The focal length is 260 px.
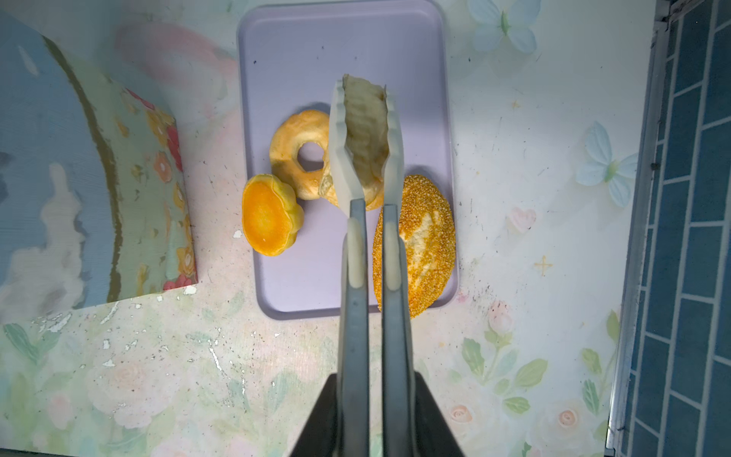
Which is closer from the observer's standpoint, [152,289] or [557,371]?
[152,289]

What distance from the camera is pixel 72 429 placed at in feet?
1.134

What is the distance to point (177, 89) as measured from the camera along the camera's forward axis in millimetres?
339

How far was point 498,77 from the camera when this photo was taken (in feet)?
1.150

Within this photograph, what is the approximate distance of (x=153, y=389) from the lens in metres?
0.347

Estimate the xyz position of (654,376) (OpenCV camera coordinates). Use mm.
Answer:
(412, 186, 373)

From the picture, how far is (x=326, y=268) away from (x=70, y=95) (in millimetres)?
266

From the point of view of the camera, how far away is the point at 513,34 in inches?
13.78

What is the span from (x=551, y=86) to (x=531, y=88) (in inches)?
1.07

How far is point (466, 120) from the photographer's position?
35.1 centimetres

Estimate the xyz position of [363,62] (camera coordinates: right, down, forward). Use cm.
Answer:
(-1.1, -22.1, 34.3)

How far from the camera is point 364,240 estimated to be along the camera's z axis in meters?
0.098

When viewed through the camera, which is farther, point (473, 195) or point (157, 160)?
point (473, 195)

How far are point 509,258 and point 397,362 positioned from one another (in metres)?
0.333

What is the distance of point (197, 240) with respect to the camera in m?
0.345

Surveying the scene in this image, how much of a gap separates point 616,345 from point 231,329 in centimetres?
53.6

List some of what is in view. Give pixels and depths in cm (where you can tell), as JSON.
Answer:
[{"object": "seeded loaf", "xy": [419, 241], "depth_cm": 28.6}, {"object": "flower-shaped bun", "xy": [268, 215], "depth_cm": 29.3}, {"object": "pale pastry", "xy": [366, 127]}, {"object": "lilac tray", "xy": [316, 59], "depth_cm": 34.1}, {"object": "ring doughnut", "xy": [301, 154]}]
